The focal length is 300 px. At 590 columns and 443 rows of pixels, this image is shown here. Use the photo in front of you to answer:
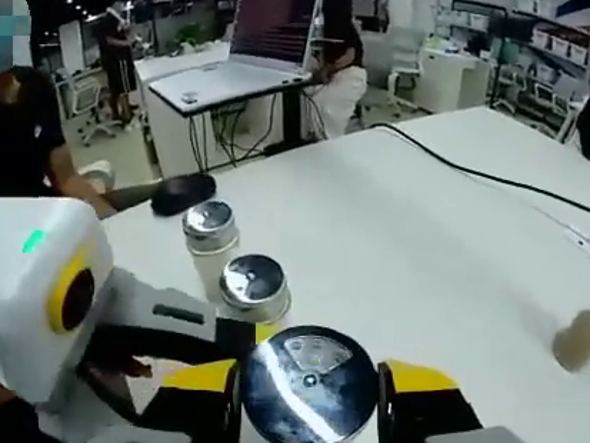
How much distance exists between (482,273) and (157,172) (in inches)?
86.84

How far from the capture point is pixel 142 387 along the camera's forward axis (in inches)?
8.07

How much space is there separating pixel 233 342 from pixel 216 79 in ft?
1.892

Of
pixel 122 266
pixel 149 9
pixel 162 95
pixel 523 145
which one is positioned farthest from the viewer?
pixel 149 9

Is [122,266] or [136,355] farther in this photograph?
[122,266]

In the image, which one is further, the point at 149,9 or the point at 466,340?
the point at 149,9

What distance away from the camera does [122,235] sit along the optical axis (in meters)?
0.367

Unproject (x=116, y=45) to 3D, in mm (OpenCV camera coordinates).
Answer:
(-2011, -1971, 2488)

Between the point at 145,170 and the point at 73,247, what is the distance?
2343 millimetres

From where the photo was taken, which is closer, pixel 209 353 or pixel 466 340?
pixel 209 353

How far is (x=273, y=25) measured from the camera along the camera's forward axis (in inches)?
22.13

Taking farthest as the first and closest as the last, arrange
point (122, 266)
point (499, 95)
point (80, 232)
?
point (499, 95)
point (122, 266)
point (80, 232)

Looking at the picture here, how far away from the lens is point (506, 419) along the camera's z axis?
0.161 meters

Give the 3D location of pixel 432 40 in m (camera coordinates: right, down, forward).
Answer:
(1.667, -2.268, 2.958)

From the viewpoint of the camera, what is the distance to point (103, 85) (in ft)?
8.871

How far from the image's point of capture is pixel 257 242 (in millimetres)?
349

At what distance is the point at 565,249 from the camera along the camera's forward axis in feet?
1.018

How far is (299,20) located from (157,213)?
444mm

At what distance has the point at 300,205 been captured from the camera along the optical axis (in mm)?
408

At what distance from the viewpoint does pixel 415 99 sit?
298.4 centimetres

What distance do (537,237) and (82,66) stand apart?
219.40 inches

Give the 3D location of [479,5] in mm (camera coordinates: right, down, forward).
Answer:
(2953, -3609, 3265)

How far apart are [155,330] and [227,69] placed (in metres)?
0.679
